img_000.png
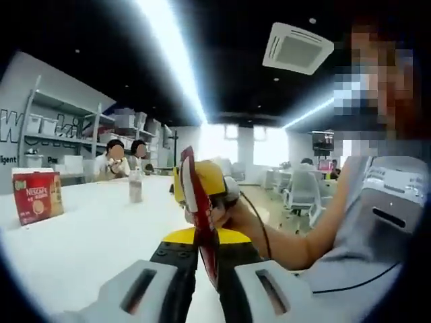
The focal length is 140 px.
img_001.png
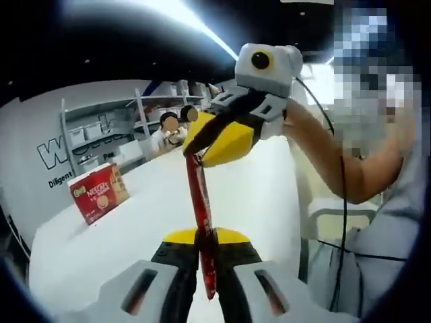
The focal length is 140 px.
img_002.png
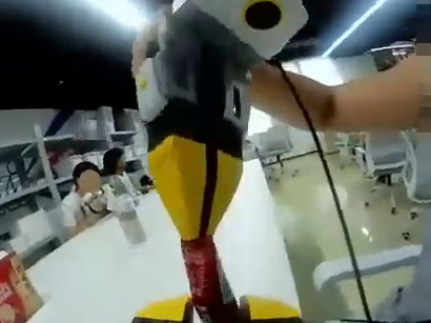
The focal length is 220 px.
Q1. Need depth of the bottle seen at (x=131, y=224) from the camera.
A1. Approx. 69cm

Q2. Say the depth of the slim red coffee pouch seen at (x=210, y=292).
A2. Approx. 9cm

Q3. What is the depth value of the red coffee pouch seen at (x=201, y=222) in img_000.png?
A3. Approx. 10cm

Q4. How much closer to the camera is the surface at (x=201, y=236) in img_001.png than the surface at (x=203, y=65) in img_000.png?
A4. 208cm

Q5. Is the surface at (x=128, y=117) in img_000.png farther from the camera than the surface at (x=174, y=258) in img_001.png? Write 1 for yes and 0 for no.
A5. 1

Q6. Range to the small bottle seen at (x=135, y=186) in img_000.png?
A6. Approx. 65cm

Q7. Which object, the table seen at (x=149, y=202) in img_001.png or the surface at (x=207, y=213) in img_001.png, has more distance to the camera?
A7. The table seen at (x=149, y=202) in img_001.png

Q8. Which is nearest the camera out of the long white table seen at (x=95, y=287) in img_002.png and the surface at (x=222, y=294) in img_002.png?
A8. The surface at (x=222, y=294) in img_002.png

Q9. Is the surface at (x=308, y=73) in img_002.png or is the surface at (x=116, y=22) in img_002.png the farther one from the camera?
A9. The surface at (x=308, y=73) in img_002.png

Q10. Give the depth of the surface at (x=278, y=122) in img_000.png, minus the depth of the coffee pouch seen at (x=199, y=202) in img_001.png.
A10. 455cm

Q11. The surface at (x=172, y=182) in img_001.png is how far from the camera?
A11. Approx. 61cm

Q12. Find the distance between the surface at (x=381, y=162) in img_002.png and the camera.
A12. Approx. 144cm

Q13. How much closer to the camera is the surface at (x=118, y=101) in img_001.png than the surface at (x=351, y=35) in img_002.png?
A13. 157cm

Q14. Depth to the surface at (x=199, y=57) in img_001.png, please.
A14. Approx. 286cm

